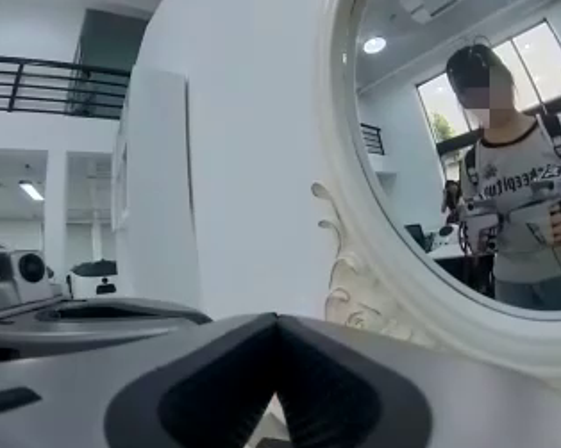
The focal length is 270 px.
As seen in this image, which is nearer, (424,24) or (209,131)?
(424,24)

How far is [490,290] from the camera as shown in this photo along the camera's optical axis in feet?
0.867

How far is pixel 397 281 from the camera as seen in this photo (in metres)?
0.322

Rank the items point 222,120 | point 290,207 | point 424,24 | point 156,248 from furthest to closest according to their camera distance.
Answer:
1. point 156,248
2. point 222,120
3. point 290,207
4. point 424,24

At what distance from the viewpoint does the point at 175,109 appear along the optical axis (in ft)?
3.365

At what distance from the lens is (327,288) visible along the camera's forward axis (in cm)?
44.2

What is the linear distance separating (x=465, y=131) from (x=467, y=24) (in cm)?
14.4

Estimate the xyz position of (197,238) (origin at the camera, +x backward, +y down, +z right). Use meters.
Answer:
(-0.991, 0.058, -0.309)

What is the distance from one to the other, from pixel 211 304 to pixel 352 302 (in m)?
0.641

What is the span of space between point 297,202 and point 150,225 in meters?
0.677

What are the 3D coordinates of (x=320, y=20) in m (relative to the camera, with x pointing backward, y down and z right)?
(-0.358, -0.330, 0.066)

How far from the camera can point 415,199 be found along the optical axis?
1.095 feet

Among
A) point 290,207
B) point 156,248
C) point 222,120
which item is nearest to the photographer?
point 290,207

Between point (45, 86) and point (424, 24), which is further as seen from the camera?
point (45, 86)

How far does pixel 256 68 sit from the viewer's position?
57.8 centimetres

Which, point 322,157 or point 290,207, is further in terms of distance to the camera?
point 290,207

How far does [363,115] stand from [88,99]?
3694mm

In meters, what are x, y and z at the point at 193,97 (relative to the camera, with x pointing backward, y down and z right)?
(-0.971, -0.500, -0.354)

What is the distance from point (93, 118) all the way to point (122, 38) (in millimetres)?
1482

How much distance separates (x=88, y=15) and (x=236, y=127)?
170.62 inches

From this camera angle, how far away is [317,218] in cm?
44.7

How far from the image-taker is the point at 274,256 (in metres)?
0.572

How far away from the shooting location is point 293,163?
48.6 cm
